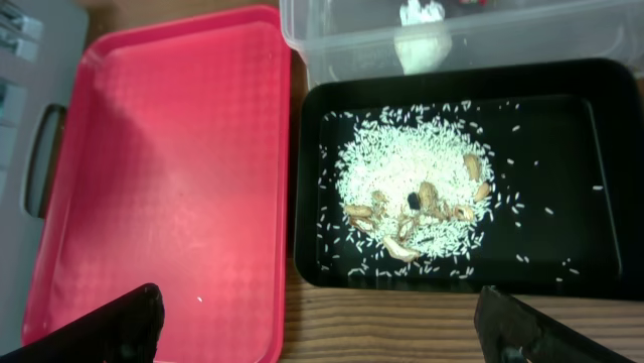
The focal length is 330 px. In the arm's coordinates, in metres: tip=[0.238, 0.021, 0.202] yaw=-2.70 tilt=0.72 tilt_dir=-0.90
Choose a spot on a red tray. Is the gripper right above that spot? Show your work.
Red tray: at (166, 215)
Going straight down, the gripper lands at: (366, 280)
Gap right in the picture ≈ -0.217 m
Gap up in the picture ≈ 0.067 m
Picture right, in the arm's axes = (cos(yaw), sin(yaw)) = (cos(-2.70), sin(-2.70)) = (-0.904, -0.427)
Picture up, in the arm's axes = (-sin(yaw), cos(yaw)) = (0.427, -0.904)
Move = gap right × picture right + gap up × picture up = -0.217 × (-0.904, -0.427) + 0.067 × (0.427, -0.904) = (0.225, 0.032) m
Goal = tip + move = (0.238, 0.021) + (0.225, 0.032) = (0.463, 0.053) m
Distance to move = √(0.225² + 0.032²) = 0.227 m
Lined up (within 0.02 m)? 0.227 ≥ 0.02, so no
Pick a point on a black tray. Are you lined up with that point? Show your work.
Black tray: at (578, 112)
Going straight down, the gripper lands at: (366, 280)
Gap right in the picture ≈ 0.192 m
Gap up in the picture ≈ 0.145 m
Picture right, in the arm's axes = (cos(yaw), sin(yaw)) = (cos(-2.70), sin(-2.70)) = (-0.904, -0.427)
Picture up, in the arm's axes = (-sin(yaw), cos(yaw)) = (0.427, -0.904)
Move = gap right × picture right + gap up × picture up = 0.192 × (-0.904, -0.427) + 0.145 × (0.427, -0.904) = (-0.112, -0.213) m
Goal = tip + move = (0.238, 0.021) + (-0.112, -0.213) = (0.126, -0.192) m
Distance to move = √((-0.112)² + (-0.213)²) = 0.241 m
Lined up (within 0.02 m)? 0.241 ≥ 0.02, so no
